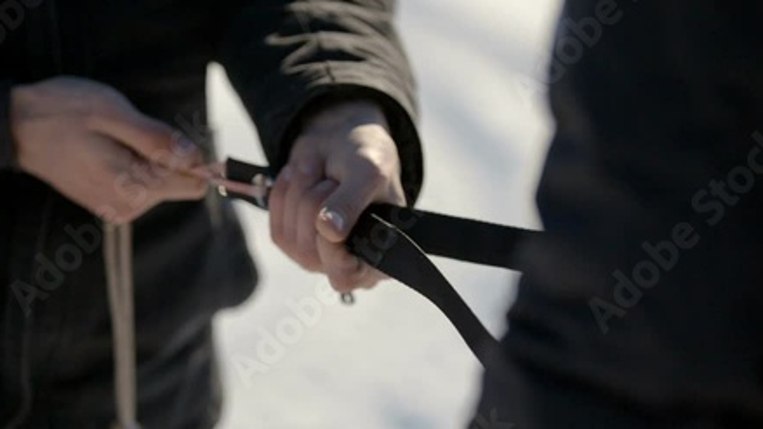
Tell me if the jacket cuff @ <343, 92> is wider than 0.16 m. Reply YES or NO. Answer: NO.
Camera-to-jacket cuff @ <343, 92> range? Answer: 2.08 m.
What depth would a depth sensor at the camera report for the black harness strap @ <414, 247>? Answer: 1.86 m.
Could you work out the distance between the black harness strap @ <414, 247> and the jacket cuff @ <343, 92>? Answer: 0.26 m.
